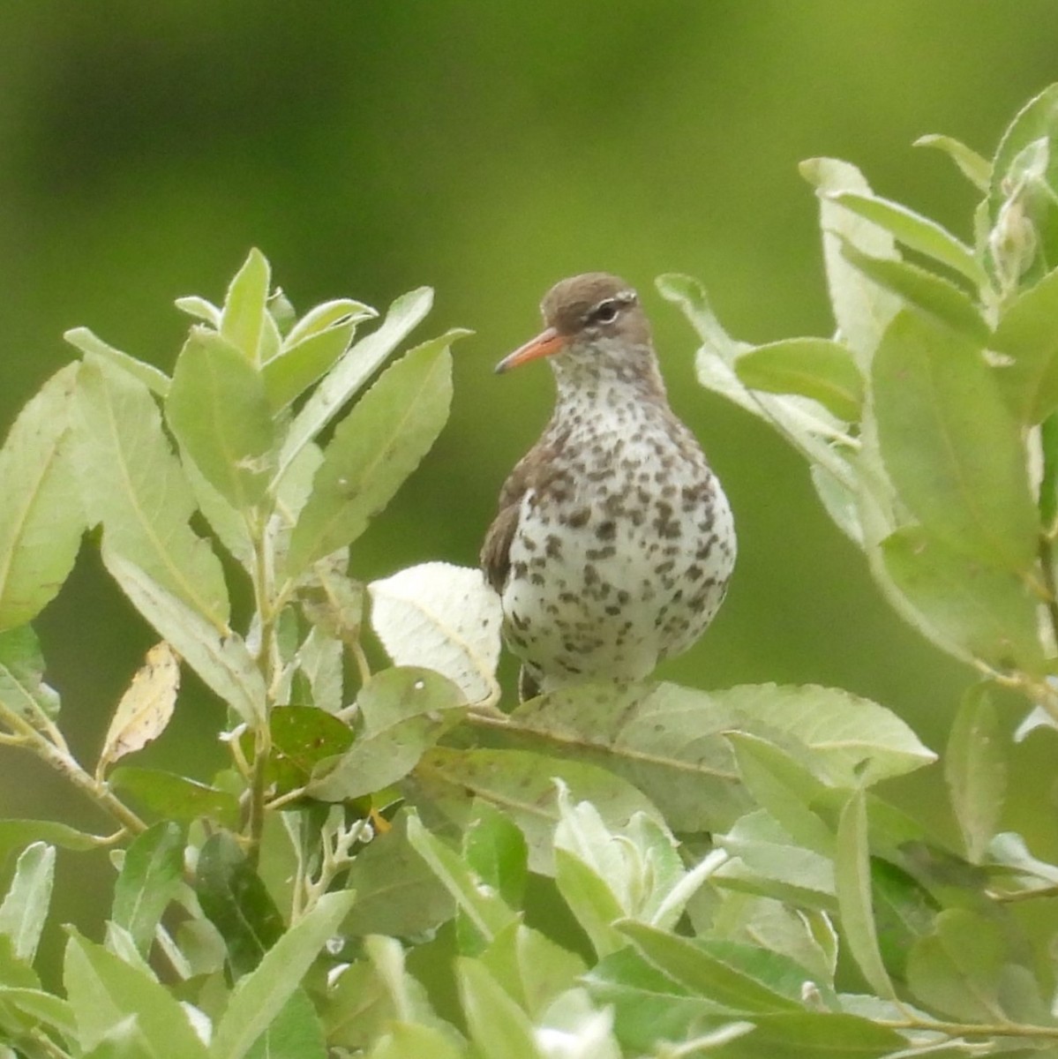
Question: Which one's further back, the surface at (1057, 122) or the bird at pixel (604, 504)?
(A) the bird at pixel (604, 504)
(B) the surface at (1057, 122)
Answer: A

Question: For the surface at (660, 574) and the surface at (759, 840), which is farther from the camera?
(A) the surface at (759, 840)
(B) the surface at (660, 574)
Answer: B

Question: So how far away from us is the surface at (949, 532) in this picture?
(A) 67 centimetres
(B) 40 centimetres
(C) 24 centimetres
Answer: A

